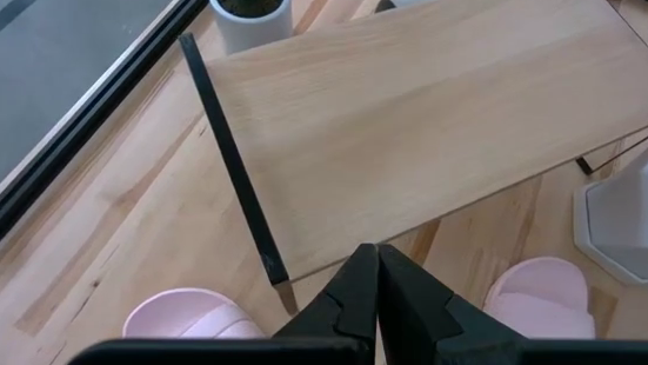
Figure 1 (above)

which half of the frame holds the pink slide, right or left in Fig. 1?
Right

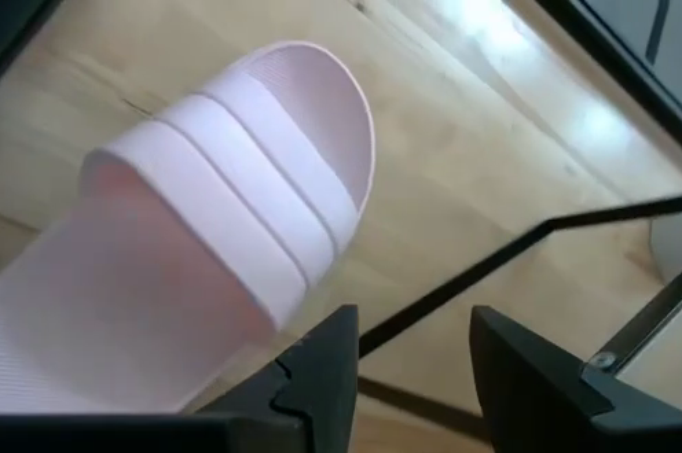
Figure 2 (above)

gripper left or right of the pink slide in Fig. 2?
Right

